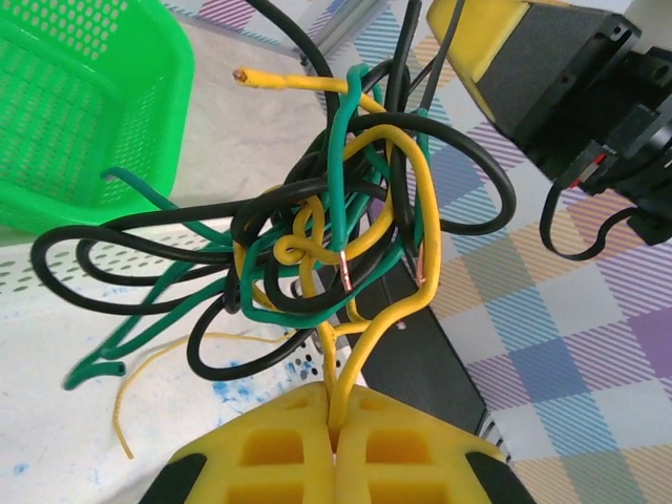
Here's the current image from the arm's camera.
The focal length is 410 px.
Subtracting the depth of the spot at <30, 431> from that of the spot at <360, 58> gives 48.5 cm.
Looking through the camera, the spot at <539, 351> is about 64.1 cm away.
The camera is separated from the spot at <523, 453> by 67.7 cm.
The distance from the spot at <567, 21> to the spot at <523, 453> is 70.0 cm.
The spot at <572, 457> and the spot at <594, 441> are 4.5 cm apart.
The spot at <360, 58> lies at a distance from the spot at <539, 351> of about 59.1 cm.
